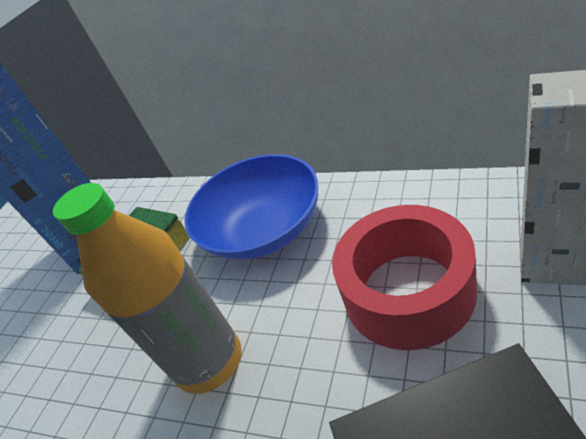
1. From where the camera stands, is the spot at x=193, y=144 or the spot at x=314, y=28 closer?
The spot at x=314, y=28
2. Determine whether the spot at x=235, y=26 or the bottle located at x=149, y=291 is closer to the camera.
The bottle located at x=149, y=291
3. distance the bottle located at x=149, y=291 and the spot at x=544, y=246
27.2 centimeters
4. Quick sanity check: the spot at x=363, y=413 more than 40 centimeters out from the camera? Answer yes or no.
No
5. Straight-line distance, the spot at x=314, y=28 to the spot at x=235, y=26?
12.5 centimeters
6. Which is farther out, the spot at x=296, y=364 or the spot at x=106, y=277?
The spot at x=296, y=364
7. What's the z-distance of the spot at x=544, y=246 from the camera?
33.9 centimeters
